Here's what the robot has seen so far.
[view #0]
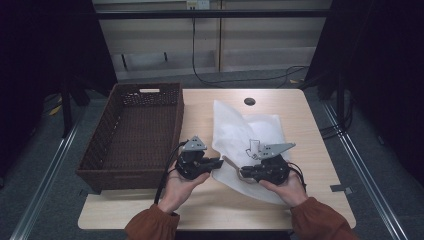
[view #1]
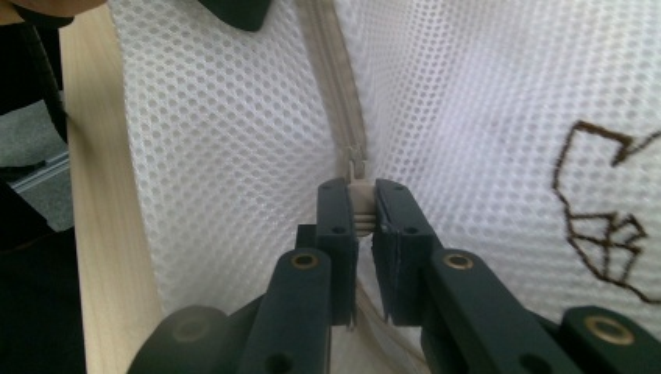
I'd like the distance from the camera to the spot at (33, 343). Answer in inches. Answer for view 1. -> Roughly 9.6 inches.
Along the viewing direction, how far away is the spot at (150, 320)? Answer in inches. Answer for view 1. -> Roughly 6.9 inches.
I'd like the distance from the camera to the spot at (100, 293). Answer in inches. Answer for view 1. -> Roughly 7.3 inches.
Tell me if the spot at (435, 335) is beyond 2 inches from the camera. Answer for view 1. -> yes
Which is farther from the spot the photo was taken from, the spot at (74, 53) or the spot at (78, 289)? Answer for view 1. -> The spot at (74, 53) lies farther out.
